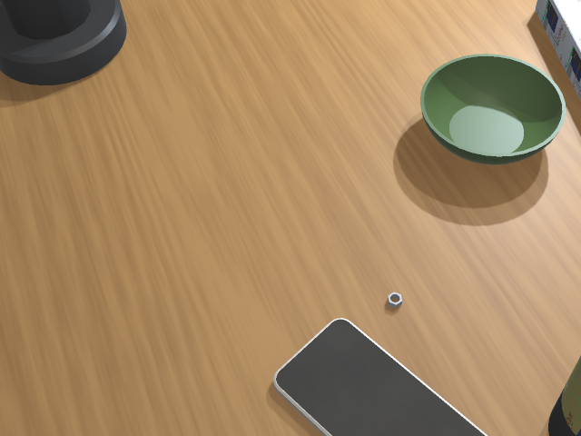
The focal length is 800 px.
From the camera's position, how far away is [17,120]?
0.723 m

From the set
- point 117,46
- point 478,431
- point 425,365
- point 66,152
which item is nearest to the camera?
point 478,431

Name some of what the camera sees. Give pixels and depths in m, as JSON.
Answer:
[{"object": "bowl", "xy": [492, 108], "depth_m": 0.697}]

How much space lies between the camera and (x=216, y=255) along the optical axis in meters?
0.624

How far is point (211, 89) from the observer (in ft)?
2.409

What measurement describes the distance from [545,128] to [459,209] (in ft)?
0.342

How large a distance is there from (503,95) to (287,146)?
0.194 metres

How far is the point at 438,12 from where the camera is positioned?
783 millimetres

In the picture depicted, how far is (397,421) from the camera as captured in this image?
1.734ft

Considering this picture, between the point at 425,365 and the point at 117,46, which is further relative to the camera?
the point at 117,46

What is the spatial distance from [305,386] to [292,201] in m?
0.167

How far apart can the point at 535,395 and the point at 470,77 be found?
0.946 ft

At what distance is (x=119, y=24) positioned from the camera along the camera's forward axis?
75.6 centimetres

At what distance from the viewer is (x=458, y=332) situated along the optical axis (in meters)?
0.574

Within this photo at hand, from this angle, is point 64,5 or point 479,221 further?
point 64,5

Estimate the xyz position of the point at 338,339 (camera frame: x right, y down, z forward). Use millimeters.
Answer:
(34, 86, 566)

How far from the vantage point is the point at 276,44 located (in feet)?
2.513

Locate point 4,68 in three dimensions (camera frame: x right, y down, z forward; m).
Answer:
(-0.266, -0.139, 0.745)
